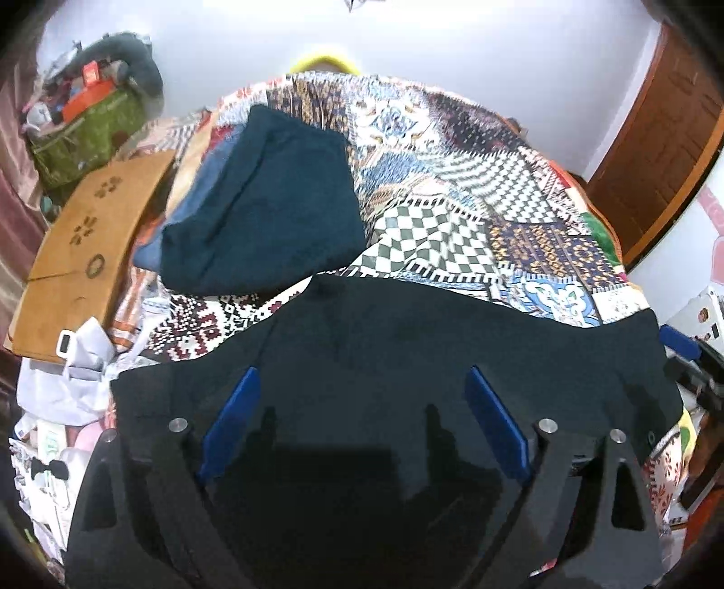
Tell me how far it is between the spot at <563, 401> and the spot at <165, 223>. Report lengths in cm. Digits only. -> 47.9
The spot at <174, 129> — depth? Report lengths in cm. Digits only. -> 58.0
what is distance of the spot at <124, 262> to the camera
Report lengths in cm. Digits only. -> 33.4
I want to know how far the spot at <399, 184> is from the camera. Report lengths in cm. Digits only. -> 34.1
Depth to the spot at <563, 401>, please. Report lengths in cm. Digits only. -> 16.0
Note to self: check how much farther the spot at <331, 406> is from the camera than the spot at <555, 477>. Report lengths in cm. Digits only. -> 11.8
